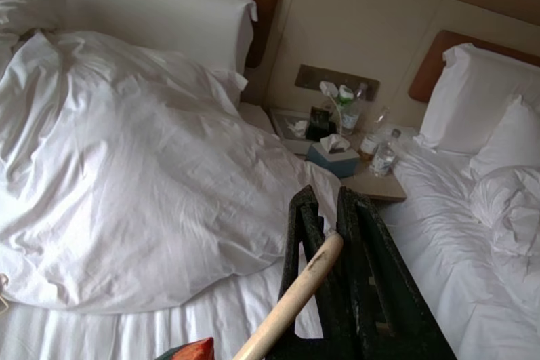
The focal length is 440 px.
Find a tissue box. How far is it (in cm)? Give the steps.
Location: (339, 162)
Endpoints: (306, 156), (356, 165)
Apparent size = √((356 - 306)² + (165 - 156)²) = 51 px
Actual size ≈ 18.4 cm
Distance = focal length × actual size / apparent size = 440 × 18.4 / 51 = 158.7 cm
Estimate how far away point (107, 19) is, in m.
1.176
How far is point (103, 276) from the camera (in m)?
0.788
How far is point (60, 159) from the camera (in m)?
0.750
